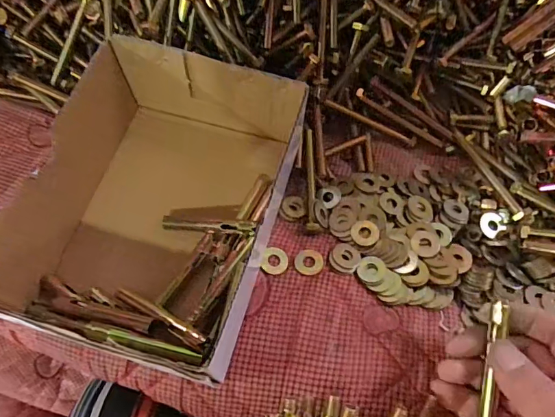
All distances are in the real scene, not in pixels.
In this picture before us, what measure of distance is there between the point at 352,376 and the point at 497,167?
0.20m

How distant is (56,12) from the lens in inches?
13.13

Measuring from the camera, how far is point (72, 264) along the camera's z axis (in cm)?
28.9

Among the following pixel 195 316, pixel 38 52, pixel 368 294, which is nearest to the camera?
pixel 195 316

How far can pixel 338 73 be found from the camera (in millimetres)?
370

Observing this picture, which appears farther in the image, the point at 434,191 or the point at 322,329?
the point at 434,191

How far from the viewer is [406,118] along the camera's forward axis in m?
0.37

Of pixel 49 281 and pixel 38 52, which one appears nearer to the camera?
pixel 49 281

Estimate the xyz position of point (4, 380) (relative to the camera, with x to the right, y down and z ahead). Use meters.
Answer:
(-0.293, 0.185, 0.467)

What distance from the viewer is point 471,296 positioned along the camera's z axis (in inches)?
11.48

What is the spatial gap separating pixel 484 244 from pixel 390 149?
0.11 m

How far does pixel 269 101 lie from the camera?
11.61 inches

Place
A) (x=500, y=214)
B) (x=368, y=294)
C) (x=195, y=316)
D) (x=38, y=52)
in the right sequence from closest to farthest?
(x=195, y=316), (x=368, y=294), (x=500, y=214), (x=38, y=52)

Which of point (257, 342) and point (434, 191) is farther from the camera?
point (434, 191)

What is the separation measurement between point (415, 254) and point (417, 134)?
0.387ft

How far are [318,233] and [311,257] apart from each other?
2.4 cm

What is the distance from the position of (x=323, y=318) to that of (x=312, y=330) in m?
0.01

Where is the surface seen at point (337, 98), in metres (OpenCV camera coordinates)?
(0.051, -0.093, 0.370)

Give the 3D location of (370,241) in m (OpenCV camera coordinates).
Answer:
(0.065, 0.023, 0.304)

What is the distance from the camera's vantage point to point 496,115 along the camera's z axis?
0.36 meters

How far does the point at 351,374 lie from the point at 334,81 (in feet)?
0.77

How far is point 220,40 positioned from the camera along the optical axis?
0.33 metres

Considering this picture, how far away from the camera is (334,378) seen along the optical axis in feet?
0.84
